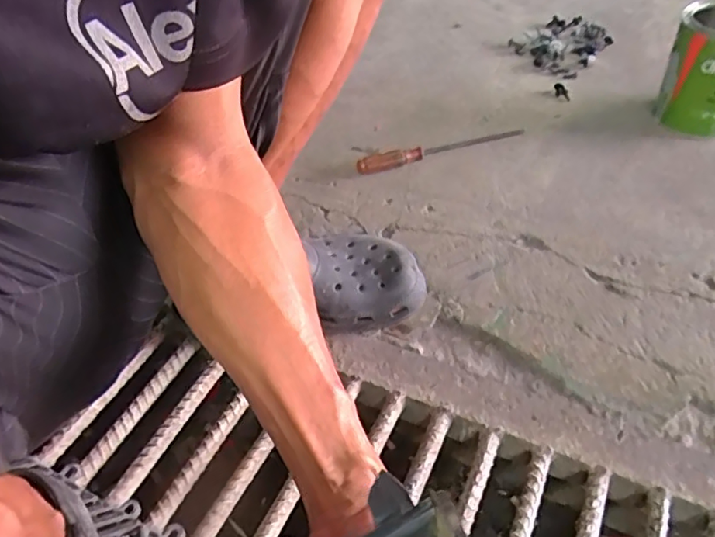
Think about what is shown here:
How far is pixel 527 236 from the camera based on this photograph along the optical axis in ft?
2.054

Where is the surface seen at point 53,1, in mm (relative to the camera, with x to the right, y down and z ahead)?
(-120, -105, 218)

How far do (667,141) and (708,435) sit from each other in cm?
41.4

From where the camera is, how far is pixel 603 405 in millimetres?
499

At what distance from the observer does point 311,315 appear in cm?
34.7

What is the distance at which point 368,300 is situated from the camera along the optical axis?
56.3cm

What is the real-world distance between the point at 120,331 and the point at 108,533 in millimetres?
179

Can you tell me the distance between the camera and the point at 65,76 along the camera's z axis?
21.0cm

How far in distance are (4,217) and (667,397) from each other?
0.528 metres

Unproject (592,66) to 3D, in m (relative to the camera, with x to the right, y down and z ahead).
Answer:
(0.383, -0.330, 0.901)

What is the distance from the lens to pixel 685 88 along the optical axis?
76.1cm

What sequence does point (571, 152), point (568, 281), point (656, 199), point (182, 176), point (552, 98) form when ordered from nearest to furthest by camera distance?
point (182, 176) < point (568, 281) < point (656, 199) < point (571, 152) < point (552, 98)

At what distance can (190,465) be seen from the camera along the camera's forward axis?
19.96 inches

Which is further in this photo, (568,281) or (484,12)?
(484,12)

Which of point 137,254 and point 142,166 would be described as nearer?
point 142,166

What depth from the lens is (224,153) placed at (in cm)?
33.8

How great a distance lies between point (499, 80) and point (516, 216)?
346mm

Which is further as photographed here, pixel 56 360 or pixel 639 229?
pixel 639 229

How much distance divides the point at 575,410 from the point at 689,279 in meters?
0.188

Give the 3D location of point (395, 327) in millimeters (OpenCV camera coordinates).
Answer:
(40, 63, 585)

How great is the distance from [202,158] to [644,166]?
1.928ft

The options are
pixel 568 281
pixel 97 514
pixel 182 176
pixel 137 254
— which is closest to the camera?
pixel 182 176

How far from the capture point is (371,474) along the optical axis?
0.314 metres
